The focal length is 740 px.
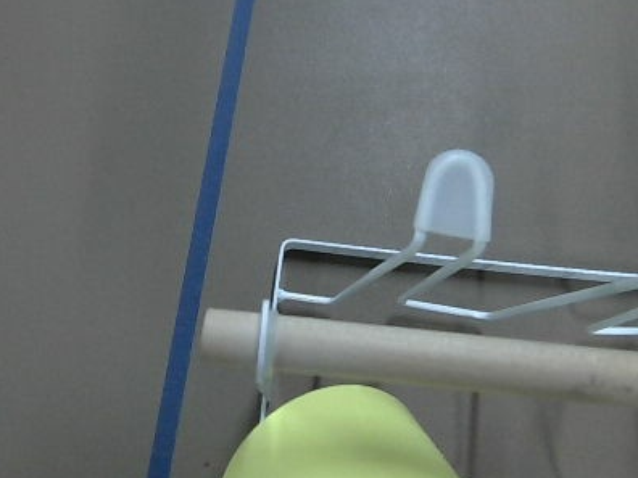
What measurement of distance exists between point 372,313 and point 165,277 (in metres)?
0.101

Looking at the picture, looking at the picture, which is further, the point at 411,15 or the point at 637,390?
the point at 411,15

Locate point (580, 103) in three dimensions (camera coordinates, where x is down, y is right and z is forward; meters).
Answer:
(-0.069, 0.134, 0.388)

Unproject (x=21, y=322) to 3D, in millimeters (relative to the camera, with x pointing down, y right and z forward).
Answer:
(40, -141, 348)

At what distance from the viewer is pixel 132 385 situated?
343 millimetres

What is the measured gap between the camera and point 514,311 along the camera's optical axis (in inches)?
12.95

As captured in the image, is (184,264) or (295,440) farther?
(184,264)

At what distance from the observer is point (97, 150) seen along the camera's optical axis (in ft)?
1.217

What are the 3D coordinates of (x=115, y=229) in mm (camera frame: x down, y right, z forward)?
(-5, -100, 361)

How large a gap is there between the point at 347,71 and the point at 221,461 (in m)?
0.203

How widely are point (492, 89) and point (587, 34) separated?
0.200 ft

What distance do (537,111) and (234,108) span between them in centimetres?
15.5

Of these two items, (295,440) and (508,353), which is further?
(295,440)

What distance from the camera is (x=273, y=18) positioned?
0.393 m

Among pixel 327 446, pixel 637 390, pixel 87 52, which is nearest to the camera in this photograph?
pixel 637 390

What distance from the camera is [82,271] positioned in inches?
13.99

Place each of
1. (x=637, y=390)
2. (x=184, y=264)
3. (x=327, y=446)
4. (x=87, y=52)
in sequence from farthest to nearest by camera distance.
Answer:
(x=87, y=52), (x=184, y=264), (x=327, y=446), (x=637, y=390)

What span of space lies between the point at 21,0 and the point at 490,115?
255mm

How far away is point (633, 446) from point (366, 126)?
194 millimetres

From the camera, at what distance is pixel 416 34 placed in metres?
0.394

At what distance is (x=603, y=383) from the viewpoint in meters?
0.177

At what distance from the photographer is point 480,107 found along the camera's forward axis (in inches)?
15.17

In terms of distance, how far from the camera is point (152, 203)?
36.5cm
